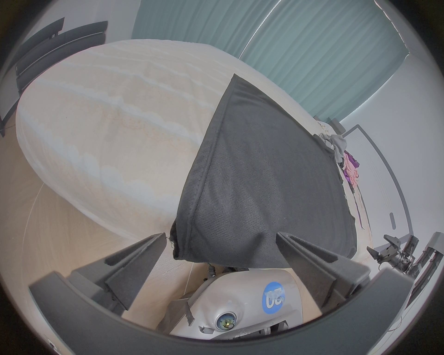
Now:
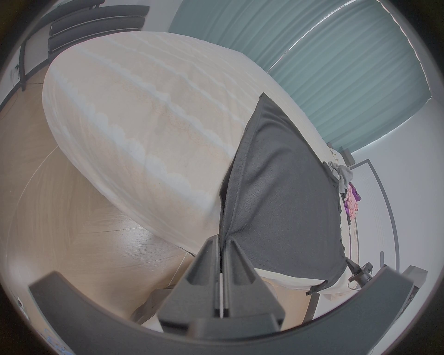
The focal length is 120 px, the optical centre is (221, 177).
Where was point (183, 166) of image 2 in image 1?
[141, 170]
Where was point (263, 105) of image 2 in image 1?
[235, 86]
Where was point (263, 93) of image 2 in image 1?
[235, 75]
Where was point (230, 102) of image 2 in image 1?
[195, 89]
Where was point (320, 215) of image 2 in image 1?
[322, 189]
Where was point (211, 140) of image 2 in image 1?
[174, 132]
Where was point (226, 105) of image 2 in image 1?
[190, 92]
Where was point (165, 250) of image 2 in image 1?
[172, 260]
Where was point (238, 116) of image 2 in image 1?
[206, 101]
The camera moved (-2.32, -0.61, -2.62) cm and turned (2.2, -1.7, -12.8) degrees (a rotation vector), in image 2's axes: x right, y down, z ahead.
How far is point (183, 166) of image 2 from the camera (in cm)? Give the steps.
In image 1: (141, 170)
Lens distortion: too large to triangulate
Depth by eye: about 11.9 cm
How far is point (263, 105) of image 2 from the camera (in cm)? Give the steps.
In image 1: (235, 86)
Lens distortion: too large to triangulate
Depth by eye: about 29.2 cm
